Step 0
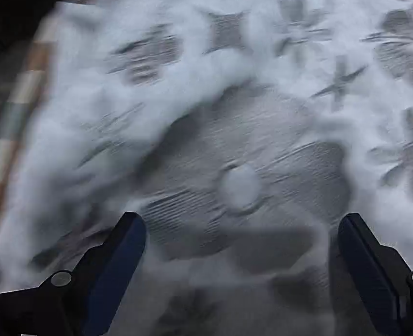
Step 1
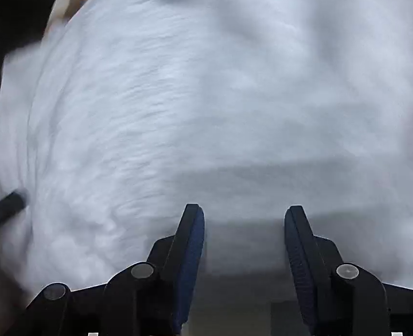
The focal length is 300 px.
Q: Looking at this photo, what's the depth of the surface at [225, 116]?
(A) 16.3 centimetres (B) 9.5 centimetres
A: A
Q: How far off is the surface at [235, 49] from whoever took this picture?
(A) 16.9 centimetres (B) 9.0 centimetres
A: A
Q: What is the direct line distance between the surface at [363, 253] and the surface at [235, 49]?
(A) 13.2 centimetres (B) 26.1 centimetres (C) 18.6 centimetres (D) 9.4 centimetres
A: A
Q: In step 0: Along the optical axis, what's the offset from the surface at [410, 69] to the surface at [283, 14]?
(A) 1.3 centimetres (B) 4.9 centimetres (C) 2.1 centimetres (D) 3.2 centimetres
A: B
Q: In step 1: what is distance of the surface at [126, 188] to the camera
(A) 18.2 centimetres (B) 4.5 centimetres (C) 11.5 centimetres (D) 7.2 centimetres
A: A
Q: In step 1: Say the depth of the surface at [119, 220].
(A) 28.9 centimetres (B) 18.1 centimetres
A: B
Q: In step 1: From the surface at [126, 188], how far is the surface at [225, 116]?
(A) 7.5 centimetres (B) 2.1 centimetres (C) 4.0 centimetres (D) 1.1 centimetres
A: A
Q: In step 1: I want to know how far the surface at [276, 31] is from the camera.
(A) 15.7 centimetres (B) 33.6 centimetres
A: A
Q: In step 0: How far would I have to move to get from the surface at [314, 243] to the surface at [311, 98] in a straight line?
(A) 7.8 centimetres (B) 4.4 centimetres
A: A
